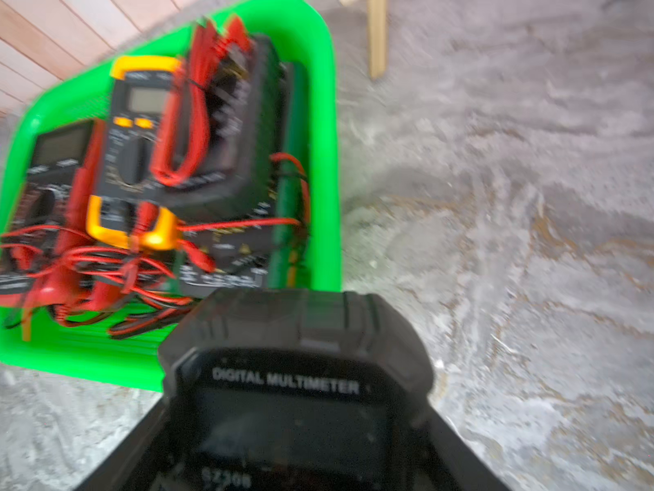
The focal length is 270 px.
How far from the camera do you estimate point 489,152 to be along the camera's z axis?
240 mm

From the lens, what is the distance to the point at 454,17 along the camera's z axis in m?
0.264

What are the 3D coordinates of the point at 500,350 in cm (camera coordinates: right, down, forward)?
(12.3, 7.0, 21.8)

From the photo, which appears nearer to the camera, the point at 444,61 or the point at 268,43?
the point at 268,43

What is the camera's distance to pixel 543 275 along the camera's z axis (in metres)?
0.219

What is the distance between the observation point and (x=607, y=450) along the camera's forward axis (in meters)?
0.197

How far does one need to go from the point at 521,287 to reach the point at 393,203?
10.9 centimetres

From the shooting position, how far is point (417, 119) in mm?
258

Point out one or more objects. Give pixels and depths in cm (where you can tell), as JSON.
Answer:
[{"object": "black multimeter", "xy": [297, 340]}, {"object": "bright green basket", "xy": [329, 170], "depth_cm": 16.7}]

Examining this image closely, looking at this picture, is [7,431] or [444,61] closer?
[444,61]

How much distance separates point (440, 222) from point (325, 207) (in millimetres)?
121

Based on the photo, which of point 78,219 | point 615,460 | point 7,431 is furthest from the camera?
point 7,431

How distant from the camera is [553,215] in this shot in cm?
22.3

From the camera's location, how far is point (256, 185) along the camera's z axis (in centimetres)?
15.0

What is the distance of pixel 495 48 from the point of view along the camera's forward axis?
0.824 ft

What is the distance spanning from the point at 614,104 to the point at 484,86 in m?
0.083

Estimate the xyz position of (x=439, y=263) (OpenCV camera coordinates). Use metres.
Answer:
(0.088, 0.013, 0.236)

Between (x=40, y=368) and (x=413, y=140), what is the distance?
0.370 metres
